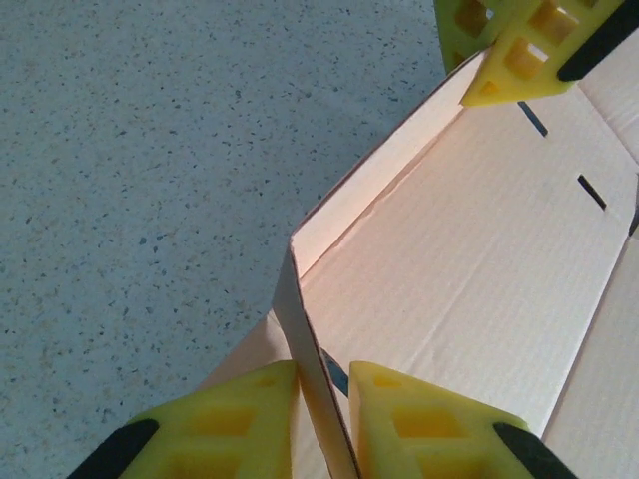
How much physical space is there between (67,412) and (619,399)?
23.9cm

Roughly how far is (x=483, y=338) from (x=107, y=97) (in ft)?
0.859

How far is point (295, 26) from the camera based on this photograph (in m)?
0.268

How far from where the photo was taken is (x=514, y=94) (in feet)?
0.381

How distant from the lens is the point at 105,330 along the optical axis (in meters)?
0.185

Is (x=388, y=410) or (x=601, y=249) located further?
(x=601, y=249)

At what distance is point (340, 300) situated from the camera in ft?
0.552

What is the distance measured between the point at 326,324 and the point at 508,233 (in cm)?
10.0

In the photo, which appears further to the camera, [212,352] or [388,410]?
[212,352]

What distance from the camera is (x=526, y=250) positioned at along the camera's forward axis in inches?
7.33

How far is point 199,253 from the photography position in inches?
7.85

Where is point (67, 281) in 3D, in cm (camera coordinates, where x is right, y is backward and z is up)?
(-12.9, -19.7, -2.2)

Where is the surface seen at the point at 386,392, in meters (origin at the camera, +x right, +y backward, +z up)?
(0.013, -0.073, -0.029)

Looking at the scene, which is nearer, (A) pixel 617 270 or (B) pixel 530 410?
(B) pixel 530 410

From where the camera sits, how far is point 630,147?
216mm

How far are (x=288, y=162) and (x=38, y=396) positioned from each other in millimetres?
165

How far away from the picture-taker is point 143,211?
8.35 inches
